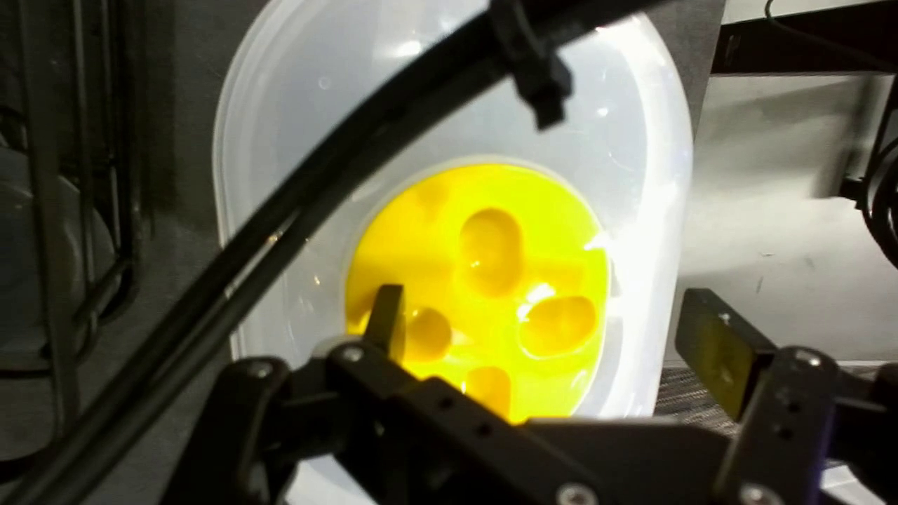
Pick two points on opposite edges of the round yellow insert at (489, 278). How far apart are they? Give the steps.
Actual size ~ 8.8 cm
Edges: (371, 222), (601, 332)
Size in the image = sqrt((601 - 371)**2 + (332 - 222)**2) = 255 px
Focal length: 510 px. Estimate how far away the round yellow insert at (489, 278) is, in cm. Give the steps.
Distance = focal length * actual size / size in the image = 510 * 8.8 / 255 = 17.6 cm
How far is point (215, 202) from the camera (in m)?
0.249
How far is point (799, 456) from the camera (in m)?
0.079
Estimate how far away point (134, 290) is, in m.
0.213
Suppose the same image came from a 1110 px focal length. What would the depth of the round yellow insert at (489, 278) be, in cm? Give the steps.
Distance = focal length * actual size / size in the image = 1110 * 8.8 / 255 = 38.3 cm
